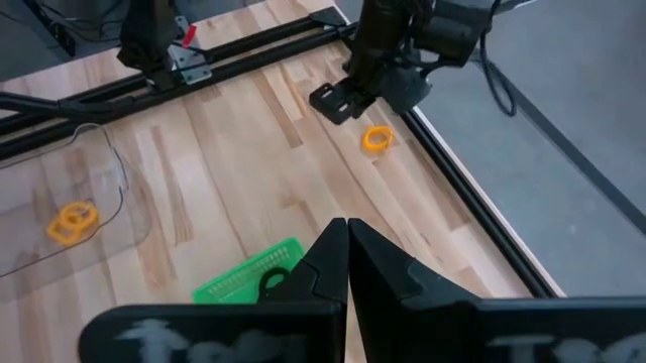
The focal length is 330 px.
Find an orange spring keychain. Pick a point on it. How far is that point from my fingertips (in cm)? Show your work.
Where the fingertips would meet: pixel (352, 235), depth ≈ 10.9 cm
Orange spring keychain: pixel (382, 130), depth ≈ 58.0 cm
Forward = object depth - fingertip depth = 58.0 - 10.9 = 47.1 cm
Right of the fingertips ≈ 9.7 cm
Down from the fingertips ≈ -10.5 cm
Distance = √(forward² + right² + down²) = √(47.1² + 9.7² + (-10.5)²) = 49.2 cm
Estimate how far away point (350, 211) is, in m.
0.52
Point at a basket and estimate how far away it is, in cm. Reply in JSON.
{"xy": [232, 288], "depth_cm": 45.0}
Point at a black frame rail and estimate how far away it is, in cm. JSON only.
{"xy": [93, 106], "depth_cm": 56.6}
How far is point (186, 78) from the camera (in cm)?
60.2
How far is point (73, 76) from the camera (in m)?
0.63
